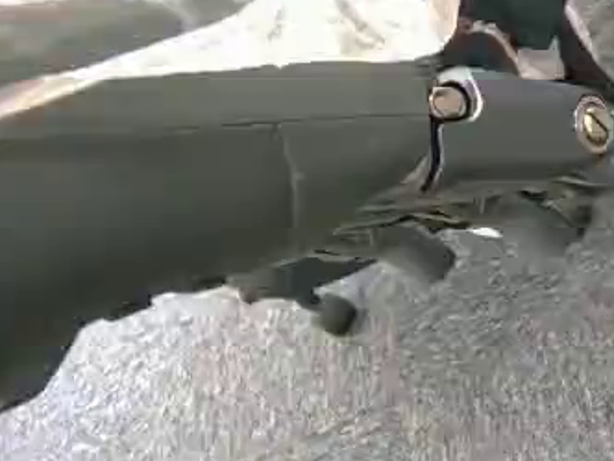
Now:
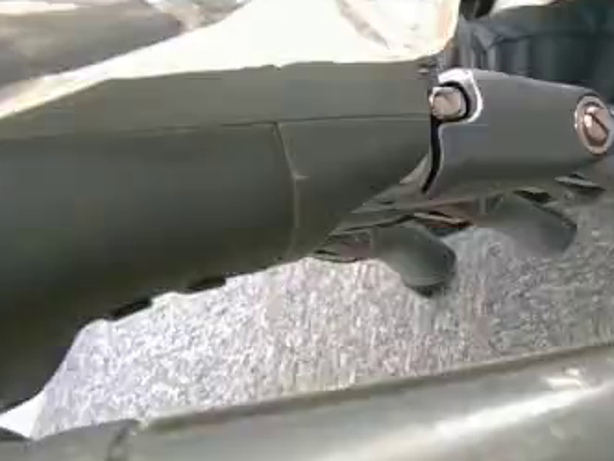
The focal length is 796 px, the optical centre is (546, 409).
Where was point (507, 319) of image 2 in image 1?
[418, 351]
